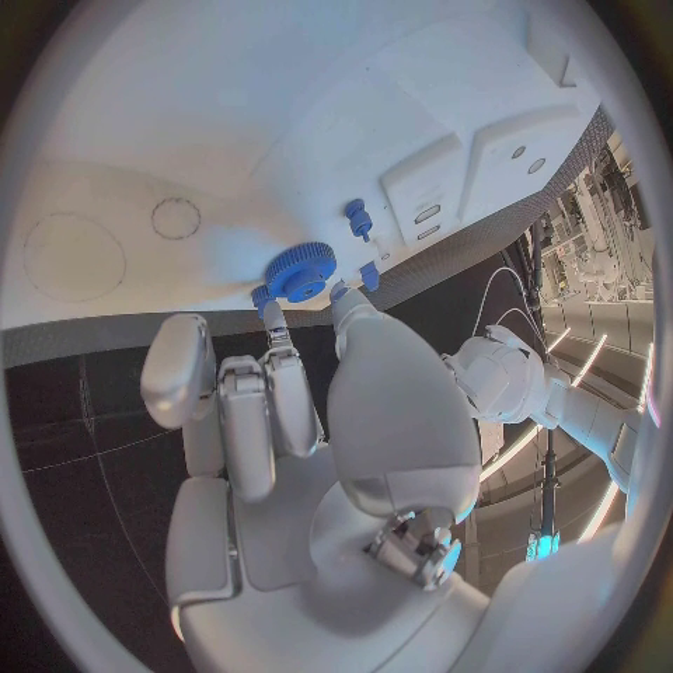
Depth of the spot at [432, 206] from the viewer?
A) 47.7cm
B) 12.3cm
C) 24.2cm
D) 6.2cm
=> B) 12.3cm
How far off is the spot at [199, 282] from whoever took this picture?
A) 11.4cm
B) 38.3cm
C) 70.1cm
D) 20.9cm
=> A) 11.4cm
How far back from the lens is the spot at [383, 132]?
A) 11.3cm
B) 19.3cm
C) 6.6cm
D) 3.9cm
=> C) 6.6cm
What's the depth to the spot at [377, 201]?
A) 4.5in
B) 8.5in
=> A) 4.5in
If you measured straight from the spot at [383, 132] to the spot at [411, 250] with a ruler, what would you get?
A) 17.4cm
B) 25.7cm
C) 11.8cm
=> A) 17.4cm
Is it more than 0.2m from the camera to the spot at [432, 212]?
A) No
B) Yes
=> A) No
